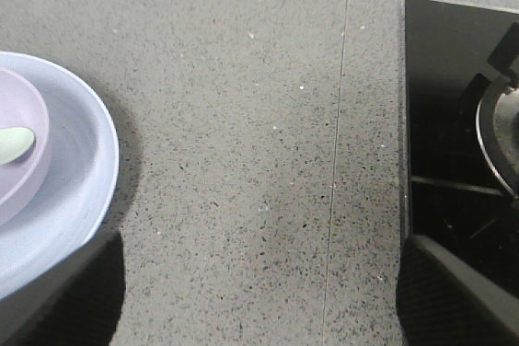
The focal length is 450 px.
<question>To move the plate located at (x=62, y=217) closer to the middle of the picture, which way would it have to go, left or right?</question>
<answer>Right.</answer>
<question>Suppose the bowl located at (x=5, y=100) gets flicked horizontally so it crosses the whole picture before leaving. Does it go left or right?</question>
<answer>Right.</answer>
